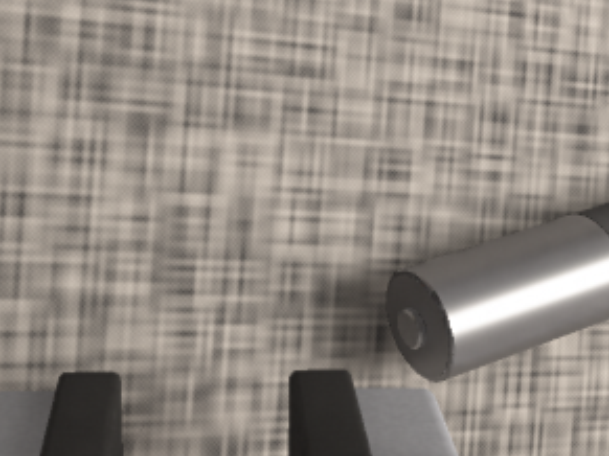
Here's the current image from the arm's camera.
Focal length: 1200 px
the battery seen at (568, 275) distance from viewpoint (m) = 0.15
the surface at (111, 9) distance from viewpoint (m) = 0.13
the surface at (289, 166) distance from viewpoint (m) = 0.15
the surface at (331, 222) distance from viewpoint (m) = 0.15
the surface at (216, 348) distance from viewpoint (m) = 0.14
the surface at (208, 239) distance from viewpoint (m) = 0.14
